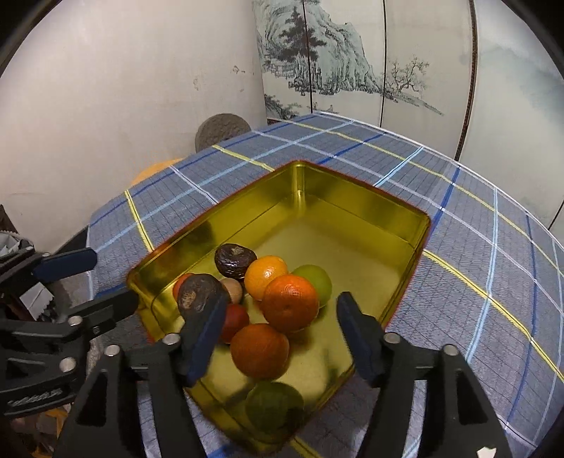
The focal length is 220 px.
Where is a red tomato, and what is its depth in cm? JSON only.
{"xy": [235, 315], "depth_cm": 14.7}
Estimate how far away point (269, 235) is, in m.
0.24
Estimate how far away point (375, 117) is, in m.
0.92
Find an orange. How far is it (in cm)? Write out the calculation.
Position in the image: (290, 301)
Edge pixels: (278, 276), (301, 329)
Apparent size = √((301 − 278)² + (329 − 276)²) = 58 px
Physical size ≈ 3.6 cm
Depth = focal length × physical size / apparent size = 220 × 3.6 / 58 = 13.7 cm
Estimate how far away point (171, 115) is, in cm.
117.8
